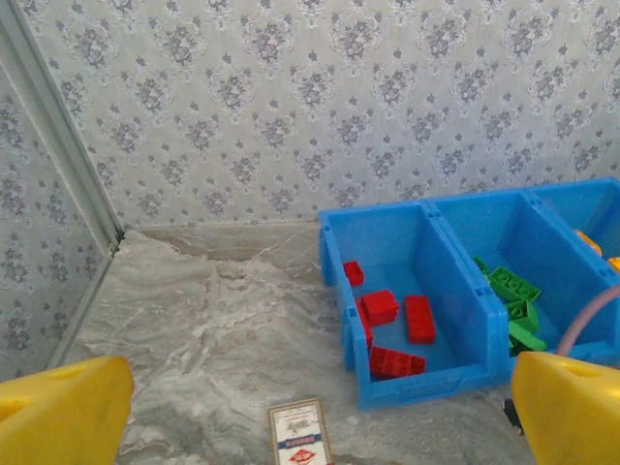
How much distance separates the camera from pixel [511, 141]?
=> Approximately 617 millimeters.
Depth reading at pixel [65, 170]?
=> Approximately 576 millimeters.
Estimate the camera's range to pixel [505, 350].
=> Approximately 392 millimeters.
